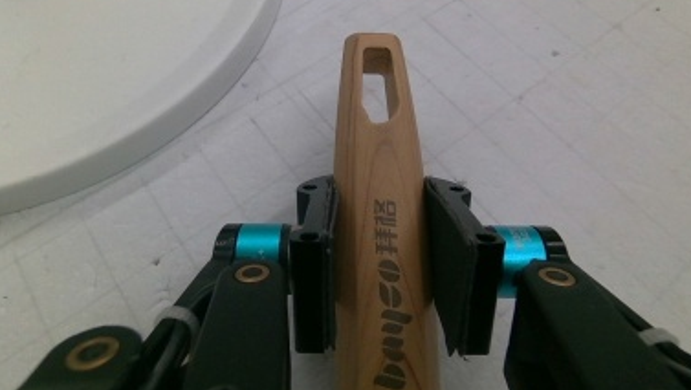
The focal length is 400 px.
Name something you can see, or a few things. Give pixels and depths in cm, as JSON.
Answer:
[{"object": "wooden handle", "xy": [380, 184], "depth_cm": 8.2}]

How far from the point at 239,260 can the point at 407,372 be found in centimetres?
3.6

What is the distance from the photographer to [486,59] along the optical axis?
14.8 cm

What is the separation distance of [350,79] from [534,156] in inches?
2.90

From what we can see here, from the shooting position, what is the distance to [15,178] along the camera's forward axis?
0.111 m

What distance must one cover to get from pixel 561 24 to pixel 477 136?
2.62 inches

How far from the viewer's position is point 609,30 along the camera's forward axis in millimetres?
156

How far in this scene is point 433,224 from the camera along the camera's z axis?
0.274 ft

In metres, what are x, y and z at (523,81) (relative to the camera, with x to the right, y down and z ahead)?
(0.064, -0.041, 0.144)

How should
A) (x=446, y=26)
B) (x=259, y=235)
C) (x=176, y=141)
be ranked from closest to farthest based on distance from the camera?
(x=259, y=235)
(x=176, y=141)
(x=446, y=26)

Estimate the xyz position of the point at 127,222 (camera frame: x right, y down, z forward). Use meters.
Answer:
(-0.066, 0.008, 0.119)

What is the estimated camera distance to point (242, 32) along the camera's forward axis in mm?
137

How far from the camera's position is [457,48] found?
15.0 centimetres

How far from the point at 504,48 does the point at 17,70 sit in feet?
0.557

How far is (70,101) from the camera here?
0.123 metres

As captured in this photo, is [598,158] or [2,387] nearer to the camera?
[2,387]

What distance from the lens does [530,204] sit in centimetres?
12.5

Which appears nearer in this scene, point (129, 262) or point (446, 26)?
point (129, 262)
